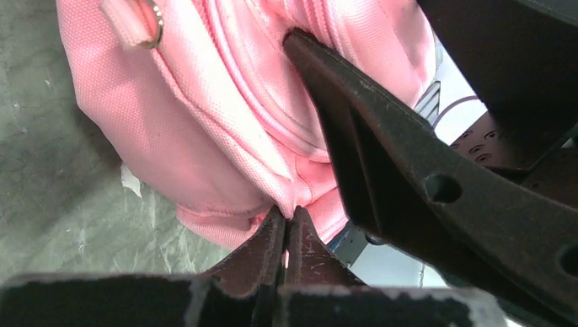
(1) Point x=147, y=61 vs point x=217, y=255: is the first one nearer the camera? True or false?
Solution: True.
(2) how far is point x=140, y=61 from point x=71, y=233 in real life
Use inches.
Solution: 3.4 inches.
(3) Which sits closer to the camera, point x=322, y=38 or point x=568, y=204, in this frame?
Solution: Point x=568, y=204.
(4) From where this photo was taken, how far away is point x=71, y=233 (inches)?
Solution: 6.3 inches.
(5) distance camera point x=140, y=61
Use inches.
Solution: 4.9 inches.
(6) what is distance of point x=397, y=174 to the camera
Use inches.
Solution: 4.7 inches.
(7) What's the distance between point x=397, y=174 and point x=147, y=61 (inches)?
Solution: 3.6 inches.
